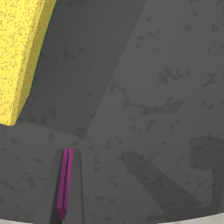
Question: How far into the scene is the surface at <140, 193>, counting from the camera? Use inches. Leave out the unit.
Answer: 7.3

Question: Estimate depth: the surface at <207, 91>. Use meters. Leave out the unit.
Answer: 0.129

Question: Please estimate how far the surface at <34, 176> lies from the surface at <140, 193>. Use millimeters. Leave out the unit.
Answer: 106

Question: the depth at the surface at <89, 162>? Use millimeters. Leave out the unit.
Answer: 152

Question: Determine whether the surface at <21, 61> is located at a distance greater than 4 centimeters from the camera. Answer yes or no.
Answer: Yes.

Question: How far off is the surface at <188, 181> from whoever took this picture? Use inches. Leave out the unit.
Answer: 7.3

